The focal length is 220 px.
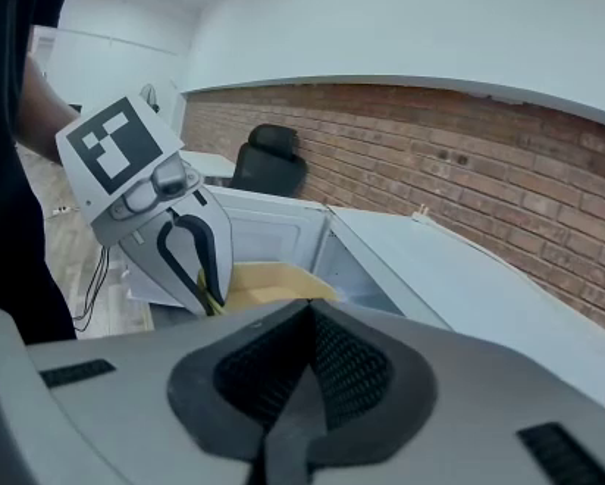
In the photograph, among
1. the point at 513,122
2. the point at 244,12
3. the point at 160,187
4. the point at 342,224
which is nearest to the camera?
the point at 160,187

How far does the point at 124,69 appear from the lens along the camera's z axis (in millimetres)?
2556

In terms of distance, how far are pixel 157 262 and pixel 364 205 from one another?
2.830 ft

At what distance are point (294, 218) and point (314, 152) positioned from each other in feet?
2.828

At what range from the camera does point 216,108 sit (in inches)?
86.93

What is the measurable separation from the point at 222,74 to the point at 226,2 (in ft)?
4.554

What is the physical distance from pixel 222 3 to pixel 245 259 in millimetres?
3642

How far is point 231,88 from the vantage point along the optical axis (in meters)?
1.898

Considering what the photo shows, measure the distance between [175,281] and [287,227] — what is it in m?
0.228

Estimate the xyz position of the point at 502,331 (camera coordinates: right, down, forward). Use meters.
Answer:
(0.182, 0.094, 0.164)

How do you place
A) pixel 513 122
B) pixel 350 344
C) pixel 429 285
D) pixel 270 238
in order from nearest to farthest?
pixel 350 344 < pixel 429 285 < pixel 270 238 < pixel 513 122

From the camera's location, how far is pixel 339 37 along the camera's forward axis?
70.7cm

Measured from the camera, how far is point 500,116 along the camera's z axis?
462 mm

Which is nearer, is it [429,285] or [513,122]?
[429,285]

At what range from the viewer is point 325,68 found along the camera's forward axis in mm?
801

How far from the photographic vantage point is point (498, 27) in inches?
11.54

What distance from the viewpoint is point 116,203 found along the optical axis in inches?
5.76

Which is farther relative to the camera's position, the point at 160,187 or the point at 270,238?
the point at 270,238

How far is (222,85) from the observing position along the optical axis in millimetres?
1731

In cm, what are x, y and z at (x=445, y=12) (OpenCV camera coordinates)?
(46.4, -70.8, 38.0)

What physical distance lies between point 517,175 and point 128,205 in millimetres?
852

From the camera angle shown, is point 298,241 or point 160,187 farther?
point 298,241

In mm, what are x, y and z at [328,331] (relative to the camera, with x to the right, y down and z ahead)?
(12, 42, 106)
